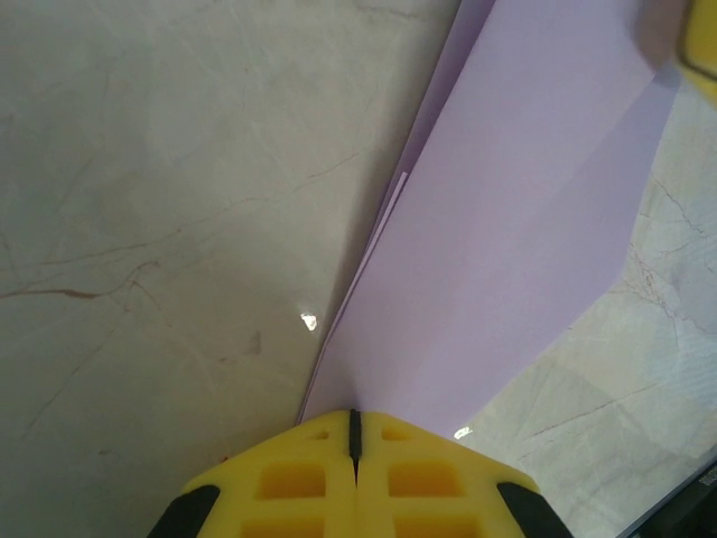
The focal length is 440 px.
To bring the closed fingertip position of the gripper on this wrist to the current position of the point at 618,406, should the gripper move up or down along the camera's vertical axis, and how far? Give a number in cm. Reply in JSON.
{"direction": "down", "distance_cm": 2.2}

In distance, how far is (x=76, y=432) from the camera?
0.063 meters

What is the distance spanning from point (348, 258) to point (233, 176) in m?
0.027

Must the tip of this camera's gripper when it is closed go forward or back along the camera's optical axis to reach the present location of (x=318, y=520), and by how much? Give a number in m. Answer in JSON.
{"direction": "back", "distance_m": 0.036}

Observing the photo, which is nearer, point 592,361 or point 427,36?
point 427,36

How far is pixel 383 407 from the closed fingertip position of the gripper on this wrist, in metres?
0.009

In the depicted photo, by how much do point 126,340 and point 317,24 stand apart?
5.5 cm

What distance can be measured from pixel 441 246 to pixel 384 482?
0.161ft

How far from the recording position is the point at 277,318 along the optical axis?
0.253 feet

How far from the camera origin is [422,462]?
7.0 centimetres

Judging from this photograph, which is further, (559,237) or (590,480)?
(590,480)

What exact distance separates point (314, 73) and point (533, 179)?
0.207 feet

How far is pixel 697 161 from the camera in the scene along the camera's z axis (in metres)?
0.161

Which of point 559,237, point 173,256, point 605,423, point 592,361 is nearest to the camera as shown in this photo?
point 173,256

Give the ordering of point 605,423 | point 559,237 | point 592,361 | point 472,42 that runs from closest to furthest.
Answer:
point 472,42 → point 559,237 → point 592,361 → point 605,423

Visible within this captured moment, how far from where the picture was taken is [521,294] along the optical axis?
117mm

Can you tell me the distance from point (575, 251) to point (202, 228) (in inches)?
4.22

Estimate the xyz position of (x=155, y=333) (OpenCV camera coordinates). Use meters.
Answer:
(-0.030, 0.009, 0.066)

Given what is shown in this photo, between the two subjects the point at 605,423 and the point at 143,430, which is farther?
the point at 605,423

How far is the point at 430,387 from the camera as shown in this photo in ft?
0.344

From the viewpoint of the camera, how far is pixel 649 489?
243mm

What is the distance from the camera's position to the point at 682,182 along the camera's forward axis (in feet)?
0.521

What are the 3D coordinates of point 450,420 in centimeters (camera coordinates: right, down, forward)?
(2.6, 3.9, 11.5)

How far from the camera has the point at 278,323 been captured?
7.8cm

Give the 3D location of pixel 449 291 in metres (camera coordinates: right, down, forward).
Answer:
(0.022, 0.005, 0.099)

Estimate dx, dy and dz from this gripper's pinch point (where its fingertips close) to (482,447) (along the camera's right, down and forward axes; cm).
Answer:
(3.7, 1.7, 3.6)

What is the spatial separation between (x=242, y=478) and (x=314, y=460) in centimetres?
1.2
